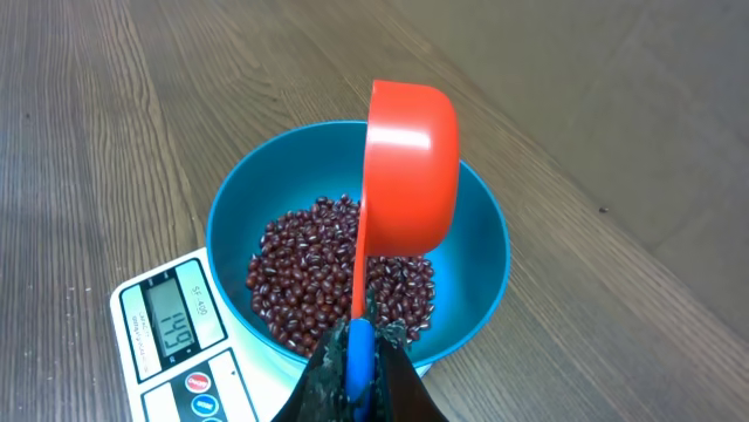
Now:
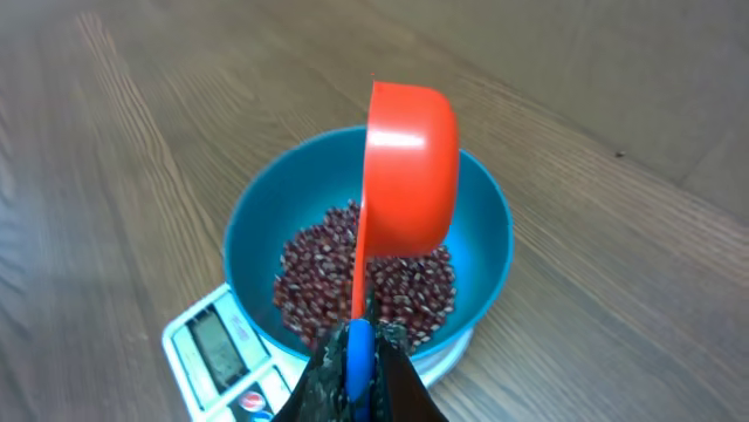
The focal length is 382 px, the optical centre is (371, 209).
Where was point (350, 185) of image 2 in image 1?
[344, 178]
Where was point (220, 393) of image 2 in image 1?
[163, 366]
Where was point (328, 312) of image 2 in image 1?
[302, 304]
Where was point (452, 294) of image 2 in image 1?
[429, 311]
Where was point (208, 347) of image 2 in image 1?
[160, 314]
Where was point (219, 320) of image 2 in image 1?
[178, 288]
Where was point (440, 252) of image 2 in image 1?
[424, 266]
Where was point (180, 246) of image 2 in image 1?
[149, 201]
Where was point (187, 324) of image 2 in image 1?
[141, 284]
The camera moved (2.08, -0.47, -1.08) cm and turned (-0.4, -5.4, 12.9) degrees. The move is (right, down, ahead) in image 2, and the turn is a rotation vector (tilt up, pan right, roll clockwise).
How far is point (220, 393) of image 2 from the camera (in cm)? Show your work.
In image 1: (163, 366)
Lens distortion: small
Without the rotation = (163, 366) rotated by (0.4, 5.4, -12.9) degrees = (245, 393)
Disparity in x = 245 - 220 = 25 px
Pixels from centre = 245 - 371 = -126 px
Depth = (focal length * move right - pixels from centre * move ahead) / disparity = (382 * 2.08 - (-126) * (-1.08)) / 25 = (794.56 - 136.08) / 25 = 658.48 / 25 = 26.3 cm
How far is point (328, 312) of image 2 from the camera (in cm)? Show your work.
In image 1: (302, 304)
Lens distortion: small
Without the rotation = (302, 304) rotated by (0.4, 5.4, -12.9) degrees = (361, 309)
Disparity in x = 361 - 328 = 33 px
Pixels from centre = 361 - 371 = -10 px
Depth = (focal length * move right - pixels from centre * move ahead) / disparity = (382 * 2.08 - (-10) * (-1.08)) / 33 = (794.56 - 10.8) / 33 = 783.76 / 33 = 23.8 cm
